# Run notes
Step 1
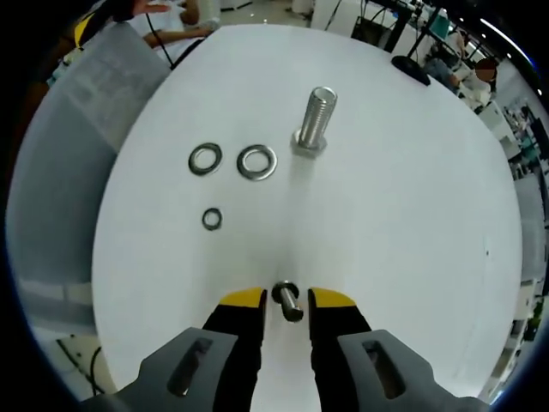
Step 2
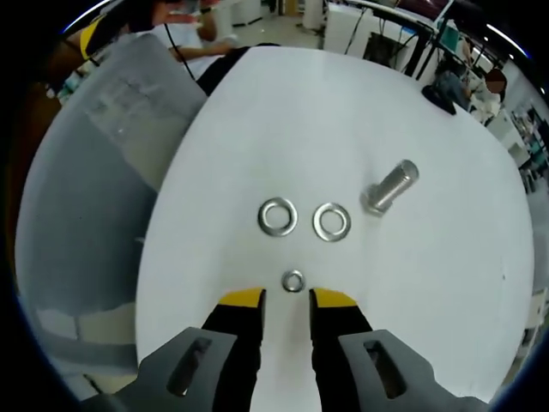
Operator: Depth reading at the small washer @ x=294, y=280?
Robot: Around 14.4 cm
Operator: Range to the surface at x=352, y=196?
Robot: Around 16.8 cm
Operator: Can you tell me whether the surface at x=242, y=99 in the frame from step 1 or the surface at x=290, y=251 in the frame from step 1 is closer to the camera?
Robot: The surface at x=290, y=251 in the frame from step 1
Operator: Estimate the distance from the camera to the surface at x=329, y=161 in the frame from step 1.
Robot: Around 16.2 cm
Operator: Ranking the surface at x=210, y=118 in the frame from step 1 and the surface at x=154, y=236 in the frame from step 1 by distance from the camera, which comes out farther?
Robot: The surface at x=210, y=118 in the frame from step 1
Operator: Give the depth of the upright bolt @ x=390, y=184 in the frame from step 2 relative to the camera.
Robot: Around 12.3 cm
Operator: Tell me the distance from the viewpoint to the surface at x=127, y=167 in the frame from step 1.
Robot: Around 15.1 cm
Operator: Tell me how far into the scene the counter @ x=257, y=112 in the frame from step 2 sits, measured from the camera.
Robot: Around 21.1 cm
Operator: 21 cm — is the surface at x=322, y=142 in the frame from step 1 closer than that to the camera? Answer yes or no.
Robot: Yes
